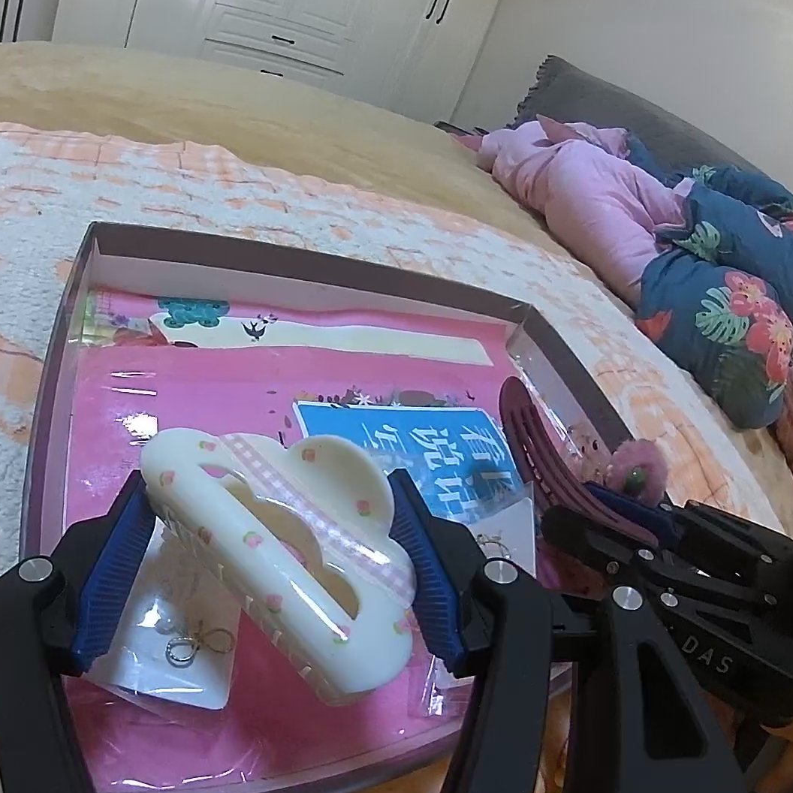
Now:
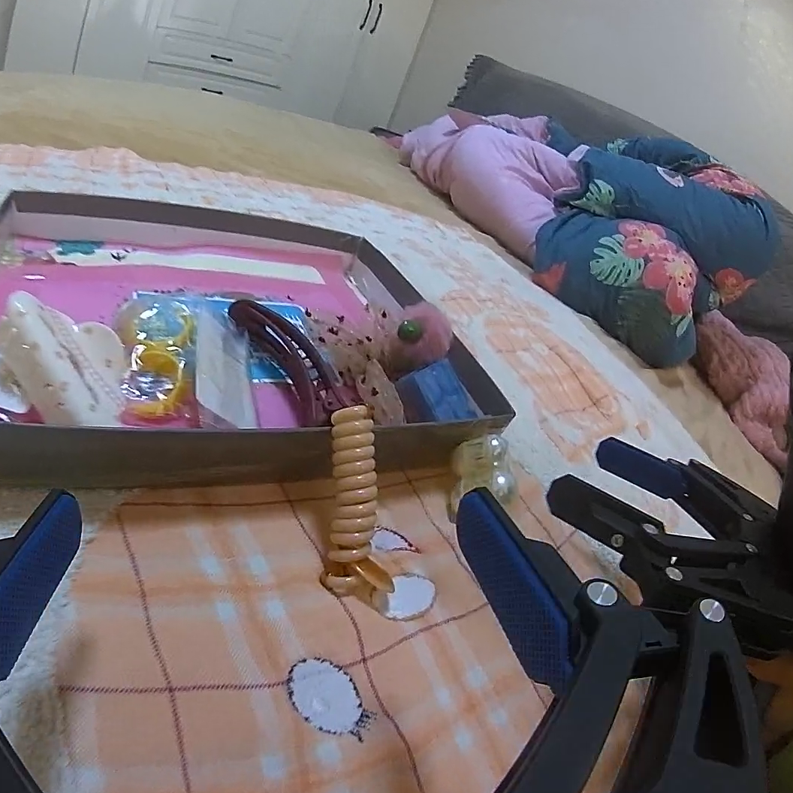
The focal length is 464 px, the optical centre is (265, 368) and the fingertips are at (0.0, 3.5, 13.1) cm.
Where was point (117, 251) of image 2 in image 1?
[251, 320]
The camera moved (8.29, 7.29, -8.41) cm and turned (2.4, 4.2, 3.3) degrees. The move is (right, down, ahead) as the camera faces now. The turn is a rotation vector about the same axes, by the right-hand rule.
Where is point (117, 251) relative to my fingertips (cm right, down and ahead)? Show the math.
In image 1: (251, 320)
Lens distortion: too large to triangulate
Estimated depth ≈ 32.4 cm
Right of the camera ≈ -11.0 cm
Down from the camera ≈ -8.7 cm
Offset = (right, down, depth) - fingertips = (-11.0, -8.7, 32.4) - (0.0, 3.5, 13.1) = (-11.0, -12.2, 19.3) cm
If I closed now, would that point be between the fingertips? no
